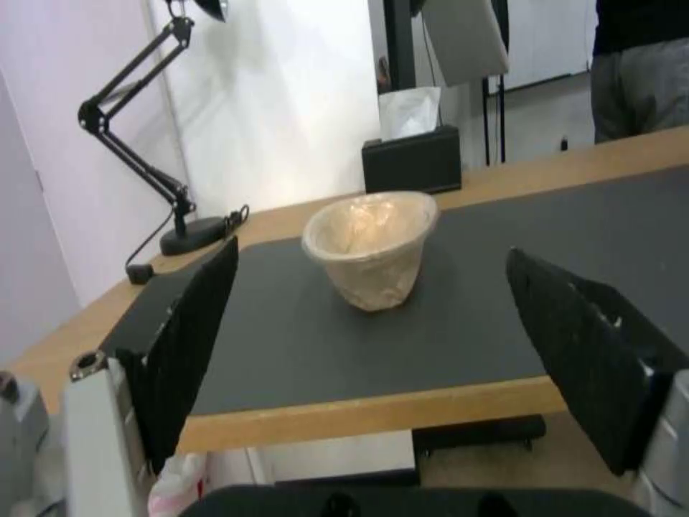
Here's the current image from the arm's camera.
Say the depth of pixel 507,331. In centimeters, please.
about 31.3 cm
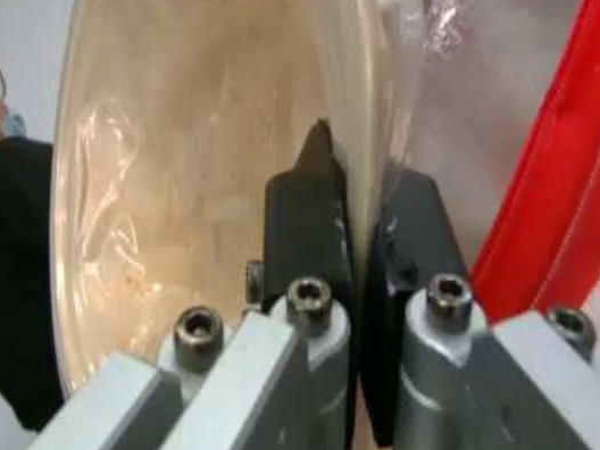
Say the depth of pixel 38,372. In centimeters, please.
about 89.9 cm
